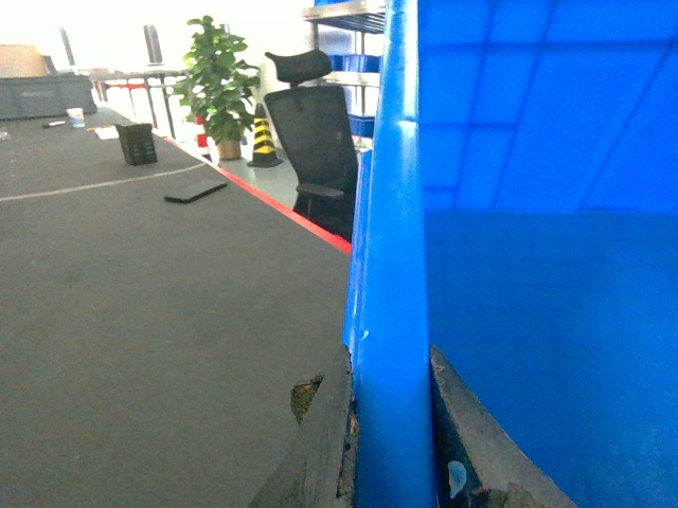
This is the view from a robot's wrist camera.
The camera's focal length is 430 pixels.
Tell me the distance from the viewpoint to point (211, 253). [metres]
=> around 0.831m
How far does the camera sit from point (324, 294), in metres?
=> around 0.688m
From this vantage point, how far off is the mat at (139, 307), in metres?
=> around 0.666m
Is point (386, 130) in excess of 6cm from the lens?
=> yes
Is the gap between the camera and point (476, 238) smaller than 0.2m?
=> no
